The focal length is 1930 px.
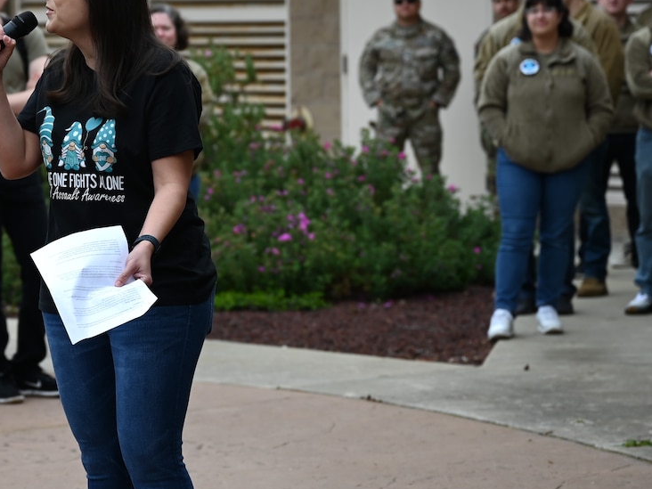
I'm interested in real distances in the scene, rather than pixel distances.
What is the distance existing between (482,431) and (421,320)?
11.4ft

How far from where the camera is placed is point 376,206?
13756 mm

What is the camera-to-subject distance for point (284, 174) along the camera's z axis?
1400 cm

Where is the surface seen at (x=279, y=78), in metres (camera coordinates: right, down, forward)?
(-0.44, -1.56, 18.22)

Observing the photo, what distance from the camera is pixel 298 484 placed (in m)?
7.74

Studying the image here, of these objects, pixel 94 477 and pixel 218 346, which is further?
pixel 218 346

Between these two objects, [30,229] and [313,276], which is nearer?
[30,229]

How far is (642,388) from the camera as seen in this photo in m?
9.82

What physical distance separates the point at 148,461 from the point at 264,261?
7.84m

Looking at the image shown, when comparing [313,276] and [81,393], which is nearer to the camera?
[81,393]

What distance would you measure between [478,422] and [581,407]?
2.09 feet

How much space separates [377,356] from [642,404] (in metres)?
1.94

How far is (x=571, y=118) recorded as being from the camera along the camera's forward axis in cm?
1137

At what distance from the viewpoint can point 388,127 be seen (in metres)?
15.2

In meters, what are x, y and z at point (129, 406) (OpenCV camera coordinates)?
(-0.51, 0.42, 4.98)

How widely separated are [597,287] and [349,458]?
5.28m

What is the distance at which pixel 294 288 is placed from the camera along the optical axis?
1293 cm

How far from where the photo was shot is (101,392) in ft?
16.7

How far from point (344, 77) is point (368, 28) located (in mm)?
518

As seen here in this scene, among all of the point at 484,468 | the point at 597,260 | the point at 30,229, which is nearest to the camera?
the point at 484,468

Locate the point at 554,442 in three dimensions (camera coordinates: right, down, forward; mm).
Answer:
(983, 855, 8542)

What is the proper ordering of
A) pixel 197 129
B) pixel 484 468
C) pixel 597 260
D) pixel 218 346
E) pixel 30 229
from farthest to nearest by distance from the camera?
pixel 597 260
pixel 218 346
pixel 30 229
pixel 484 468
pixel 197 129

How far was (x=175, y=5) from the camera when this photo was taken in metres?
19.0
